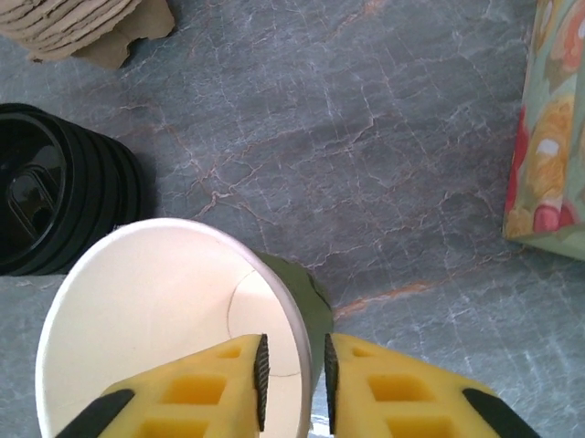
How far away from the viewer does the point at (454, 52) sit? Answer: 0.196 metres
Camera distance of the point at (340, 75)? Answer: 0.213 metres
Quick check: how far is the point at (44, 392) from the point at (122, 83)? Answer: 0.219 metres
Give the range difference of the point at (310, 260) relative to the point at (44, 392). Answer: 0.096 metres
